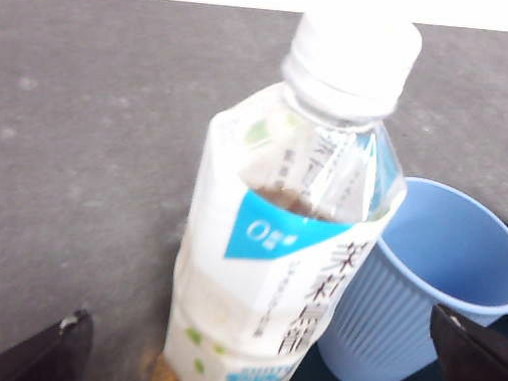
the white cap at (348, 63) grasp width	0.031 m.
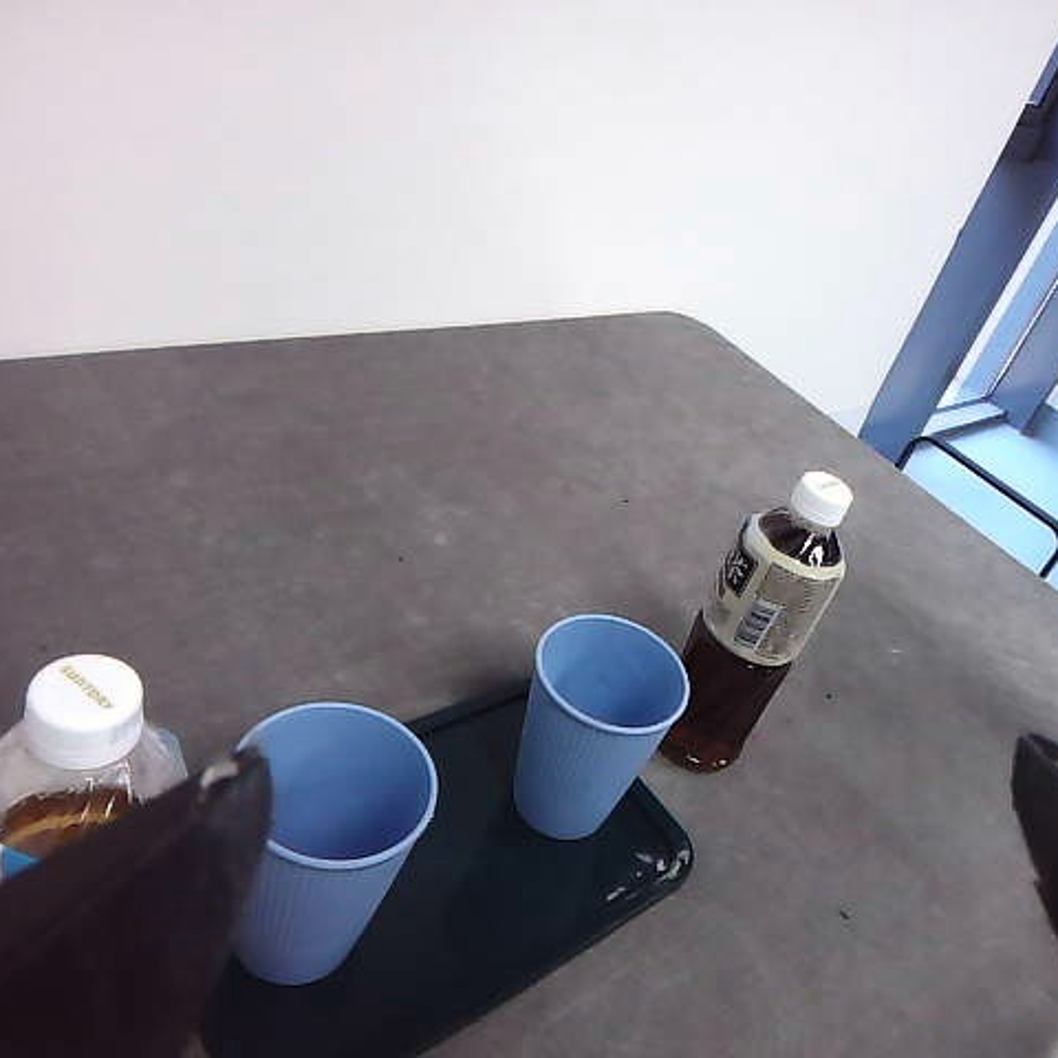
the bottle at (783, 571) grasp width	0.062 m.
